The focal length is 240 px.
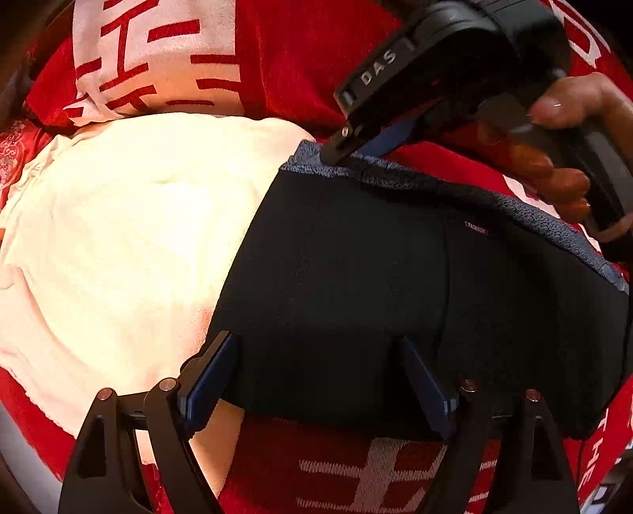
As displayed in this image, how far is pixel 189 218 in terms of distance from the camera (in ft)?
0.48

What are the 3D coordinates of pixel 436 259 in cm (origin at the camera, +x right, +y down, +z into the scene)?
(7.2, -0.5, 13.7)

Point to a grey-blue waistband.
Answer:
(454, 185)

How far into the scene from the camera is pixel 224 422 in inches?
3.86

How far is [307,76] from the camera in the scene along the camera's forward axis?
0.600 feet

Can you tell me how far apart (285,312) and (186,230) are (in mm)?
85

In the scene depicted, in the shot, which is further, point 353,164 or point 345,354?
point 353,164

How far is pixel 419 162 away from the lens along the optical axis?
195 millimetres

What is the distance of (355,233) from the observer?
144mm

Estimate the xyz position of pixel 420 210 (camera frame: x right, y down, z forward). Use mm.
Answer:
(69, -40, 153)

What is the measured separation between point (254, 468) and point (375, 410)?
0.223 ft

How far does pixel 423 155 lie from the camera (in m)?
0.20

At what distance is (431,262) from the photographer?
0.14 m

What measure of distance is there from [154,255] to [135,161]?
4.33 inches

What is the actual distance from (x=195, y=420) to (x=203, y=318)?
0.07 meters

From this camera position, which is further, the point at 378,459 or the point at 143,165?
the point at 143,165

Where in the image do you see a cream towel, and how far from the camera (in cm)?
(118, 245), 12.9 cm

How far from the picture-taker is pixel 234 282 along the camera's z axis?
134 millimetres

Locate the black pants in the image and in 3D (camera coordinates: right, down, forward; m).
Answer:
(388,285), at (0.038, 0.009, 0.131)

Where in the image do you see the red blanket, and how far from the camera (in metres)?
(316, 71), 0.177 metres

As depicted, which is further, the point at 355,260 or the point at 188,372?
the point at 355,260
